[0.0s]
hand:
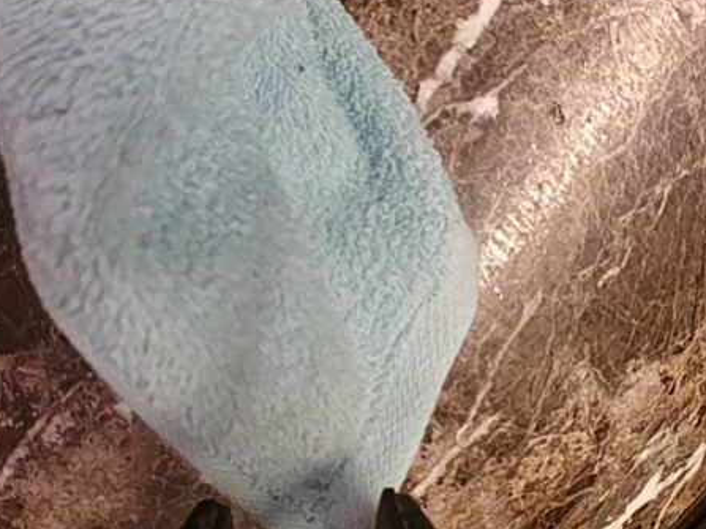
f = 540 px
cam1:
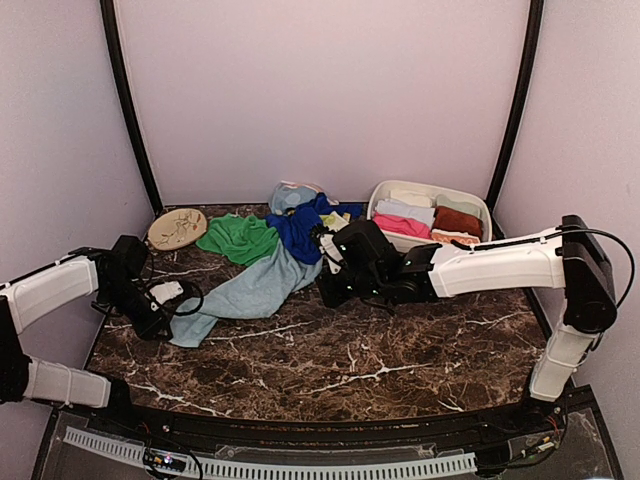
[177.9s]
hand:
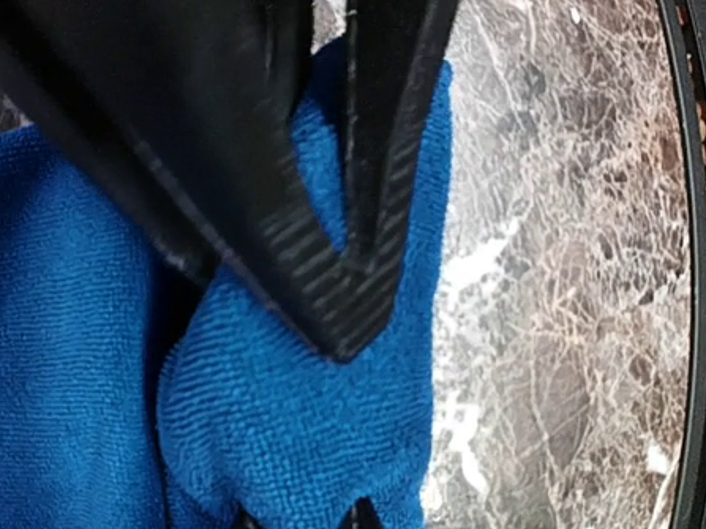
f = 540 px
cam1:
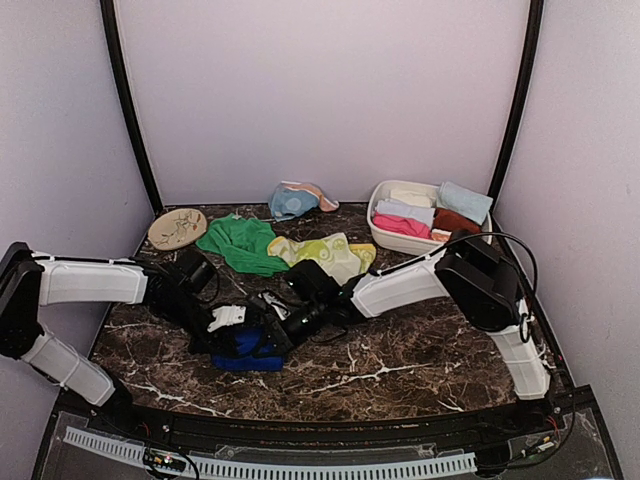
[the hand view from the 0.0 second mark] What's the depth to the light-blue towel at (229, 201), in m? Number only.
0.089
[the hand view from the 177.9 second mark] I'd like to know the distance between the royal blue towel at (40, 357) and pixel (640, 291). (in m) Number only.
0.162
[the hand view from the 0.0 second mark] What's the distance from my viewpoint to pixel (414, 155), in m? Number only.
0.114
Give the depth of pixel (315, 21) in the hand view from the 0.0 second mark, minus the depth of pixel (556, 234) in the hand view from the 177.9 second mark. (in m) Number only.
-0.034
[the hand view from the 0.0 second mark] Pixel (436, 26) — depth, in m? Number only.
0.124
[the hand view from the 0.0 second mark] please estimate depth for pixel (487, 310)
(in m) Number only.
0.143
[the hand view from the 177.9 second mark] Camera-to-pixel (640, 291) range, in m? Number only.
0.151
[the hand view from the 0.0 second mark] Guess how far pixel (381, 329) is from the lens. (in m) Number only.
0.114
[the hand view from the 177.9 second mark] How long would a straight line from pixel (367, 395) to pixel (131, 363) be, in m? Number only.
0.047
